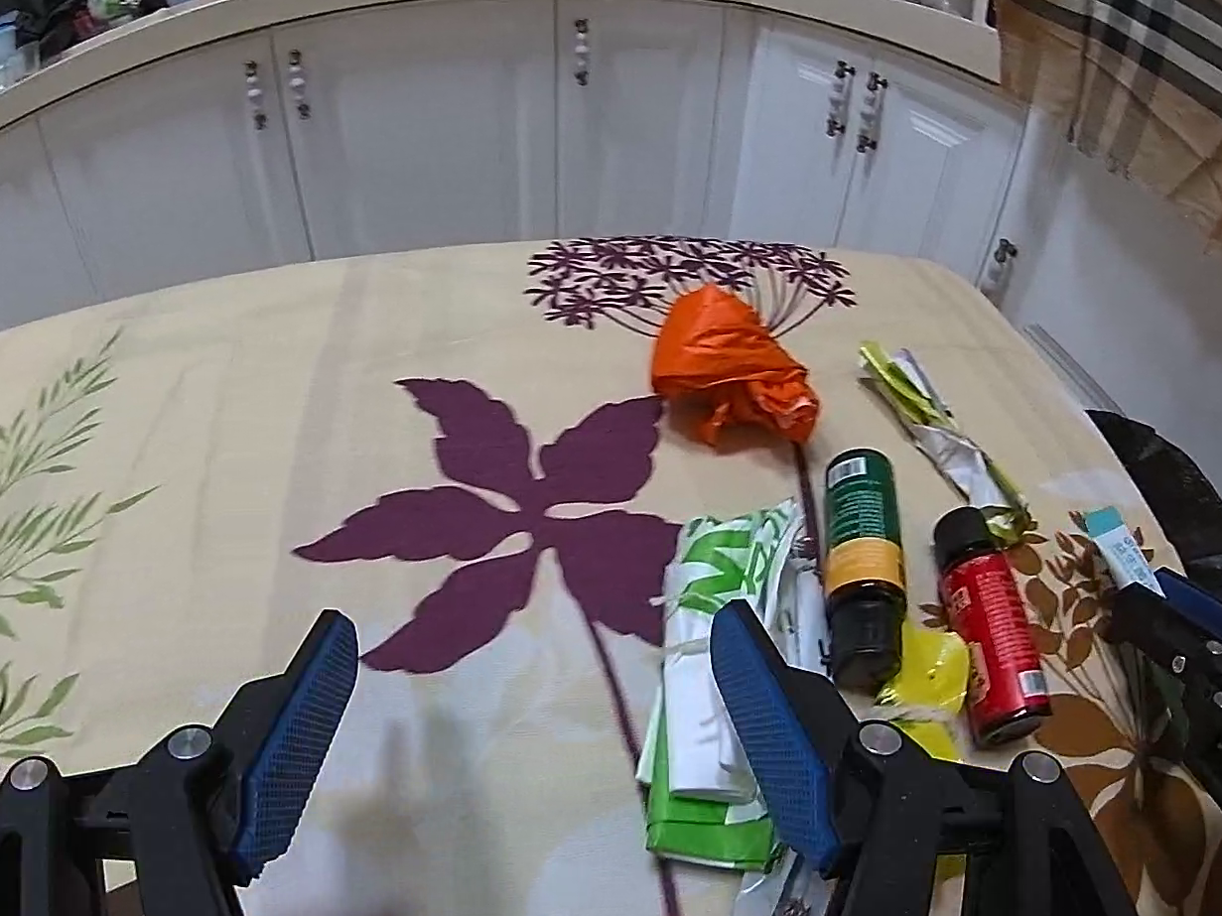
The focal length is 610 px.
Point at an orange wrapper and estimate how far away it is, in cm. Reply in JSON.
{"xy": [714, 354], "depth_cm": 17.9}
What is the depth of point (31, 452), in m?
0.21
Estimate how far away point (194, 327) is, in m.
0.26
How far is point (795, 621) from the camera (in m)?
0.14
